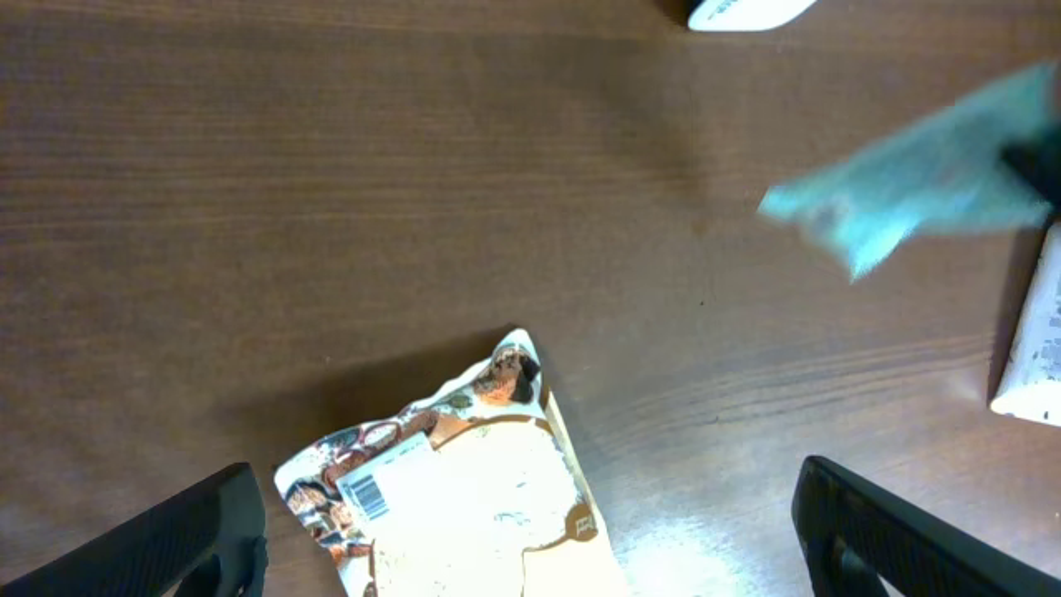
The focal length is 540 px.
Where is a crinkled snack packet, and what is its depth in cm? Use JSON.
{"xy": [440, 496], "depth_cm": 28.9}
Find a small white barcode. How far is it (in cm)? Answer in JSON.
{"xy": [367, 490], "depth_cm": 27.1}
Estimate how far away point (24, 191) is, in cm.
24.4
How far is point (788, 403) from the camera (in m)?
0.405
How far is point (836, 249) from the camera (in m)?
0.417
